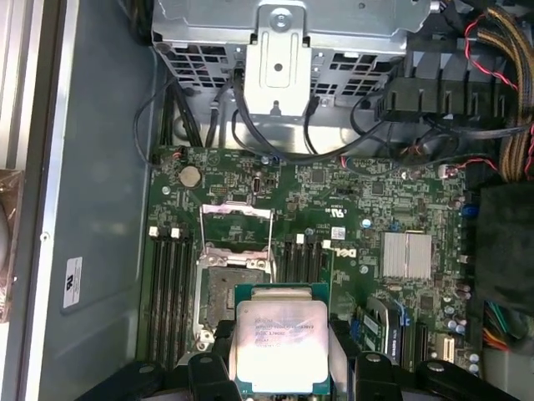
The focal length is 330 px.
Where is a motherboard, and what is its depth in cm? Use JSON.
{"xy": [236, 217], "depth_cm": 32.0}
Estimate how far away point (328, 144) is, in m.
0.334
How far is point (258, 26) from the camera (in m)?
0.246
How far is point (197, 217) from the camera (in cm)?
32.0
